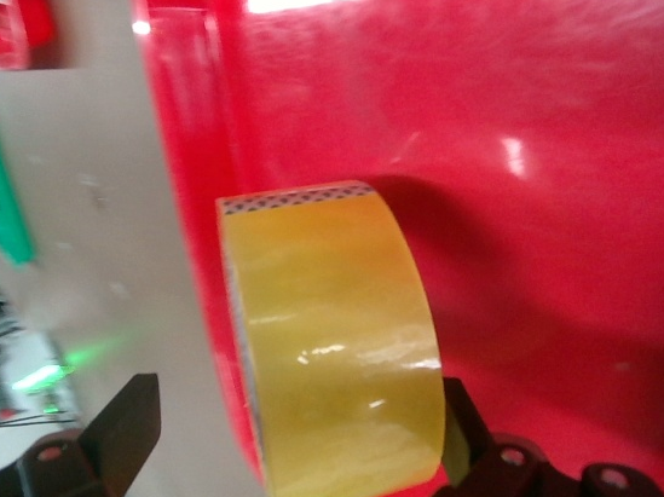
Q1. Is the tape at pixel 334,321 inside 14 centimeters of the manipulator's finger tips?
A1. Yes.

